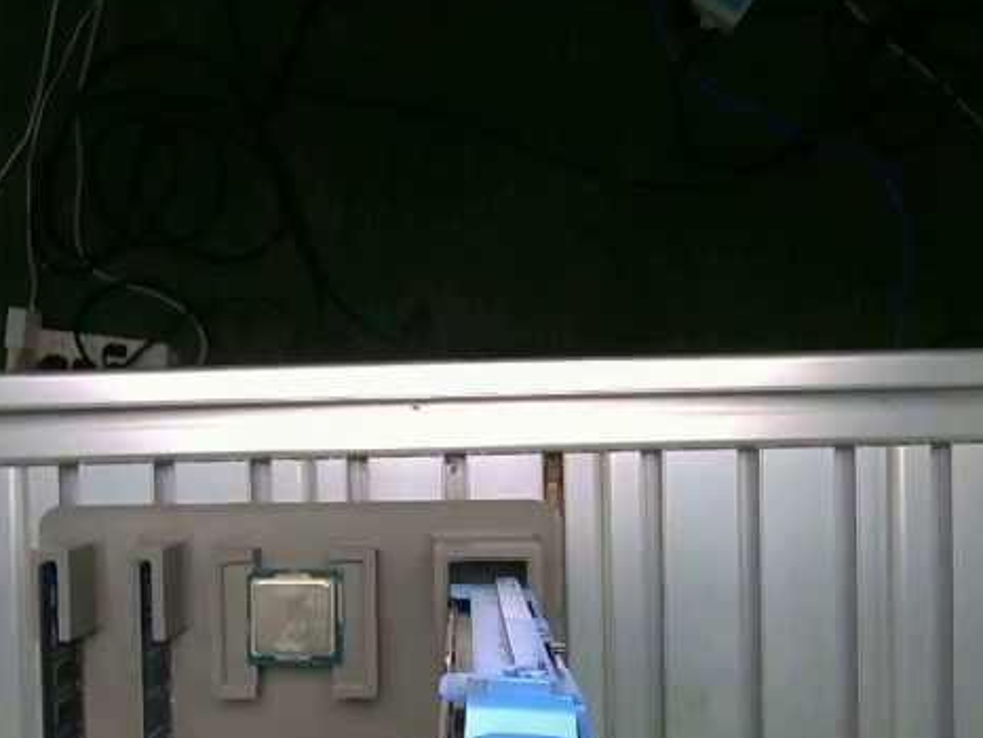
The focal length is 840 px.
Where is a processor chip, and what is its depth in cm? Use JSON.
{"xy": [292, 606], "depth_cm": 32.1}
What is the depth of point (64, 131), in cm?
118.1
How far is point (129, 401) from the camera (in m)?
0.341
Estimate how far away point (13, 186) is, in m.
1.183
